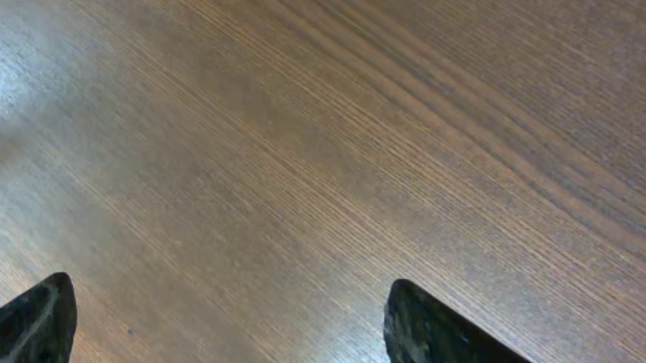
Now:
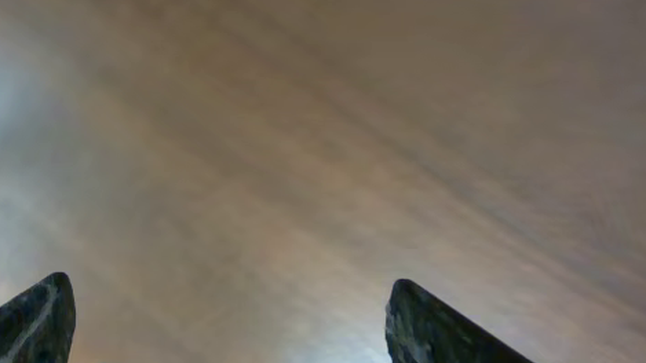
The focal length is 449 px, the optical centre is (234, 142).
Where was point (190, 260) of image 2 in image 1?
[228, 225]
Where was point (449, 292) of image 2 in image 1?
[515, 275]
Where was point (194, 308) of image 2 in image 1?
[230, 276]
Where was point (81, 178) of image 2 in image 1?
[116, 133]
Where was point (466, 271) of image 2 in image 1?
[536, 253]
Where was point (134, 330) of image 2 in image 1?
[165, 294]
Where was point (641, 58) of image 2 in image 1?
out of view
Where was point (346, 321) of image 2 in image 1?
hidden
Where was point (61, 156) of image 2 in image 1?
[95, 109]
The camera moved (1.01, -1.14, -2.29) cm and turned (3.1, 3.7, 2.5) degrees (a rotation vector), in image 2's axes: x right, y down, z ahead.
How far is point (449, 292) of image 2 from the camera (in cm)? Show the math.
In image 1: (515, 275)
Lens distortion: small
With the camera's turn undone = (515, 275) rotated by (-3.1, -3.7, -2.5) degrees = (486, 285)
Disparity in x = 486 - 449 = 37 px
Pixels from centre = 486 - 234 = 252 px
Depth = (focal length · move right - pixels from centre · move ahead) / disparity = (449 · 1.01 - 252 · (-2.29)) / 37 = (453.49 - (-577.08)) / 37 = 1030.57 / 37 = 27.9 cm
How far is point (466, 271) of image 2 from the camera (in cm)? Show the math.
In image 1: (536, 253)
Lens distortion: small
With the camera's turn undone = (536, 253) rotated by (-3.1, -3.7, -2.5) degrees = (504, 262)
Disparity in x = 504 - 466 = 38 px
Pixels from centre = 504 - 234 = 270 px
Depth = (focal length · move right - pixels from centre · move ahead) / disparity = (449 · 1.01 - 270 · (-2.29)) / 38 = (453.49 - (-618.3)) / 38 = 1071.79 / 38 = 28.2 cm
